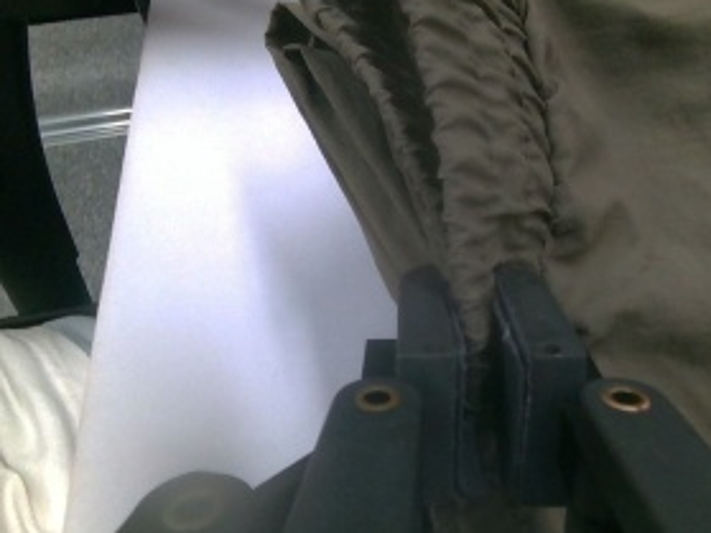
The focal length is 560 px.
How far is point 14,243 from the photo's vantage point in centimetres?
41.6

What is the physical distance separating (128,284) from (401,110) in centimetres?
11.7

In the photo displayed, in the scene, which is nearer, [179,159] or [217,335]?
[217,335]

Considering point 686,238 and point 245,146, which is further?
point 245,146

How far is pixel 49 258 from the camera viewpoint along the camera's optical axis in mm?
437

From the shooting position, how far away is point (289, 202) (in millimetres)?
203

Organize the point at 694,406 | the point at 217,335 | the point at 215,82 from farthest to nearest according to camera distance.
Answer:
the point at 215,82 → the point at 217,335 → the point at 694,406

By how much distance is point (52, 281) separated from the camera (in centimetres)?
45.2

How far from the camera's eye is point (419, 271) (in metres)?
0.112

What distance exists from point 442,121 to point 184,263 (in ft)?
0.385

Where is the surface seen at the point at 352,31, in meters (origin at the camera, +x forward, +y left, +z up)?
(0.117, 0.000, 0.049)

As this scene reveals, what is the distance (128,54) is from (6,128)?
1215 mm

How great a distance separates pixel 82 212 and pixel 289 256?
1.080 meters

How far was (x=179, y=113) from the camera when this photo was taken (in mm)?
233

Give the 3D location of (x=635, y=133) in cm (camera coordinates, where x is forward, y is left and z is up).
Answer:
(16.0, -8.5, 4.0)

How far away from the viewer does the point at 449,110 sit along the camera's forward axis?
0.102 m

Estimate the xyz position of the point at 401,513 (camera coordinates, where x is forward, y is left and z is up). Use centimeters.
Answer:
(5.1, -0.4, -2.3)

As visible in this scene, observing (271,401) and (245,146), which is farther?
(245,146)

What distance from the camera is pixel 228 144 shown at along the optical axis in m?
0.221

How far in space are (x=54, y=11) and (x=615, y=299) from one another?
0.906 feet

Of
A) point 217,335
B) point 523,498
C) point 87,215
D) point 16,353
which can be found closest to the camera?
point 523,498

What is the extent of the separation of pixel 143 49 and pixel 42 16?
0.056 metres

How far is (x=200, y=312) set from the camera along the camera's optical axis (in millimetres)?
178
